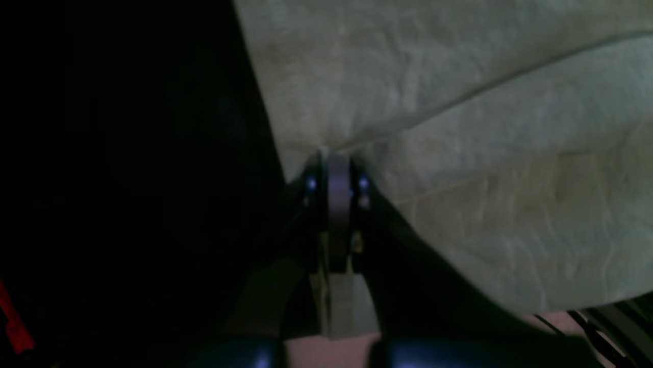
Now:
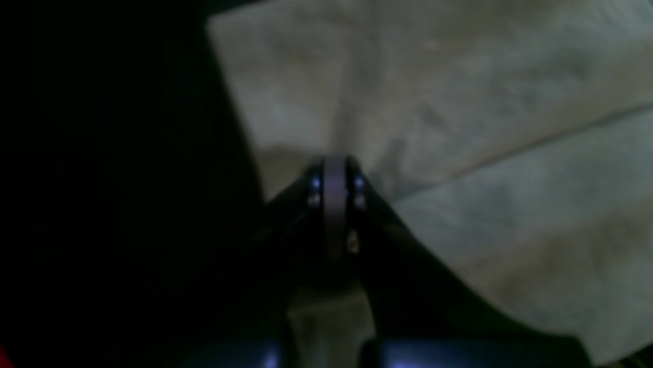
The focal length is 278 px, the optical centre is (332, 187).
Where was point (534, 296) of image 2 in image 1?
[558, 232]
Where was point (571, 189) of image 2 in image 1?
[600, 121]
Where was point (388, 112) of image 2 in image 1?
[415, 41]
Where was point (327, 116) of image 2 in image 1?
[353, 44]
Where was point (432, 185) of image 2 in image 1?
[459, 117]
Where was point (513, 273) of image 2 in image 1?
[538, 209]
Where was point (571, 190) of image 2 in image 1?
[600, 123]
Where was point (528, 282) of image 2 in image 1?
[552, 218]
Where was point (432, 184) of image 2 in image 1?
[459, 117]
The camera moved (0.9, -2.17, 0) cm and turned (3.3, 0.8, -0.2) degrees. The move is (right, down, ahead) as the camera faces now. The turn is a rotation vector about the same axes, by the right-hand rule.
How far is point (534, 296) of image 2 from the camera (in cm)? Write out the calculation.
Same point in image 1: (558, 232)
Lens distortion: small
Corrected for the turn = (558, 232) rotated by (-3.3, -0.8, 0.2) degrees = (554, 249)
Disparity in y = 249 - 296 = -47 px
Pixels from centre = 249 - 187 = 62 px
Depth = (focal length * move down - pixels from centre * move ahead) / disparity = (278 * (-2.17) - 62 * 0) / (-47) = (-603.26 - 0) / (-47) = -603.26 / (-47) = 12.8 cm
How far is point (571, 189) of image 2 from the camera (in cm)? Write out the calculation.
Same point in image 1: (600, 121)
Lens distortion: small
Corrected for the turn = (600, 121) rotated by (-3.3, -0.8, 0.2) degrees = (590, 139)
Disparity in y = 139 - 189 = -50 px
Pixels from centre = 139 - 187 = -48 px
Depth = (focal length * move down - pixels from centre * move ahead) / disparity = (278 * (-2.17) - (-48) * 0) / (-50) = (-603.26 - 0) / (-50) = -603.26 / (-50) = 12.1 cm
